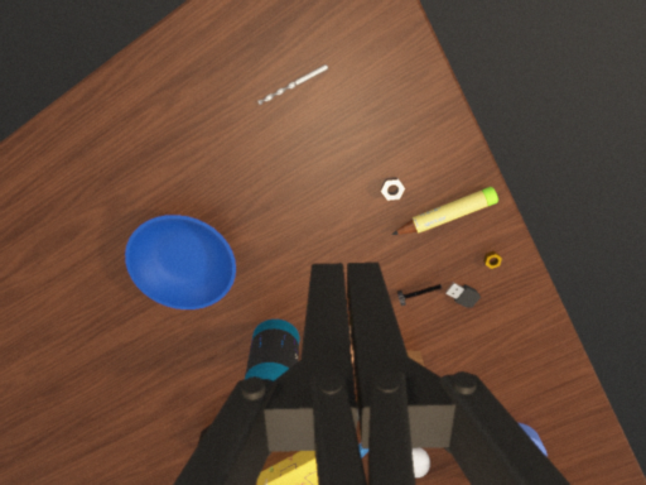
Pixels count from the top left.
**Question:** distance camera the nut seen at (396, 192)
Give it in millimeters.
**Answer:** 392 mm

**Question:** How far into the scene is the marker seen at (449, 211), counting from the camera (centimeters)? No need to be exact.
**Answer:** 39 cm

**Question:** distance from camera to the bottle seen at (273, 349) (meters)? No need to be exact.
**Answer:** 0.42 m

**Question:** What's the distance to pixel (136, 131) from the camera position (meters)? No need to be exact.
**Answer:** 0.37 m

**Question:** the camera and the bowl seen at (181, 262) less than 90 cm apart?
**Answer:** Yes

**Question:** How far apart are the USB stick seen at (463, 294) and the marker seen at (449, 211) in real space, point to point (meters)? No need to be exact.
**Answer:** 0.09 m

